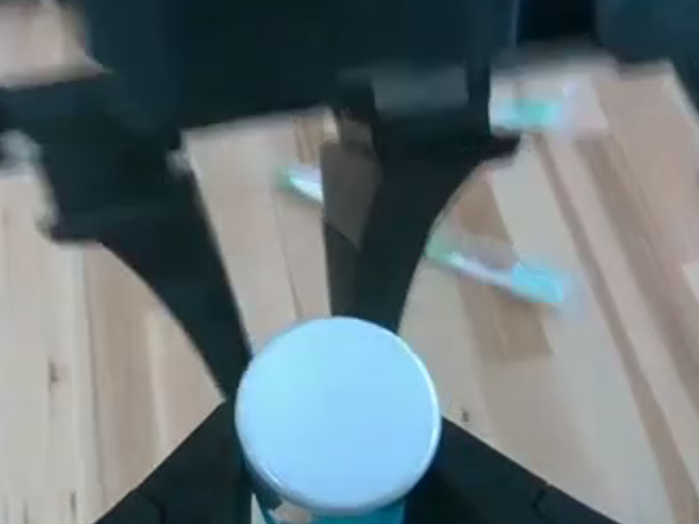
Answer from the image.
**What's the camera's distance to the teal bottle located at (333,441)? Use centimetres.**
7.8

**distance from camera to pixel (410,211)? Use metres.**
0.145

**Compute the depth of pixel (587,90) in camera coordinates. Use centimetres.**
48.2

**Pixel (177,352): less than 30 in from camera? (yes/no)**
Yes

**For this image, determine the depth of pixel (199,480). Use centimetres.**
7.4

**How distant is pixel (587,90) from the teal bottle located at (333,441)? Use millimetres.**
453

